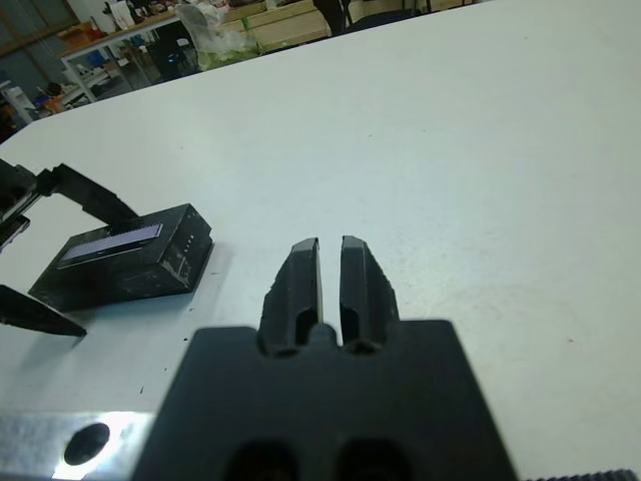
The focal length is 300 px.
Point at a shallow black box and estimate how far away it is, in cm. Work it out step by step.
Pixel: (120, 276)
Edge pixels: (32, 285), (211, 242)
Span in pixels = √((211 - 32)² + (285 - 242)²) = 184 px
Actual span ≈ 12.3 cm
Distance from the camera = focal length · actual span / span in pixels = 300 · 12.3 / 184 = 20.1 cm
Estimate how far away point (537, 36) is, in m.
0.356
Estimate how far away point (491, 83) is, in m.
0.299
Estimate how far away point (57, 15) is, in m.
3.477
